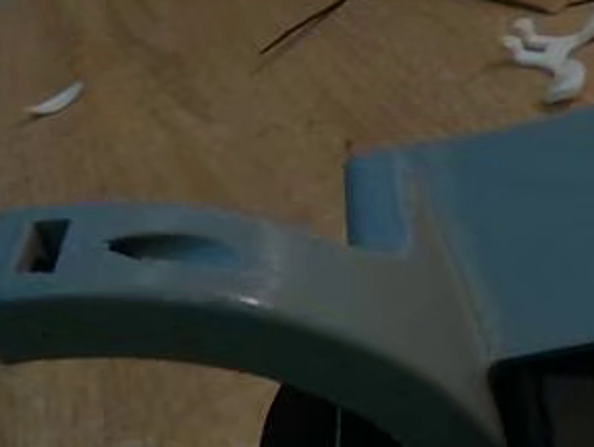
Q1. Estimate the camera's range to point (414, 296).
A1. 7.6 cm.

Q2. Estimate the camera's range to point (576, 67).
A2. 42.5 cm.

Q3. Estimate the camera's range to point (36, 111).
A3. 49.9 cm.

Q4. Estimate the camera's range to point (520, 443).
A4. 7.5 cm.

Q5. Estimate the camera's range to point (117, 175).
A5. 42.3 cm.

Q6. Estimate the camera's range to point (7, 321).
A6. 6.7 cm.

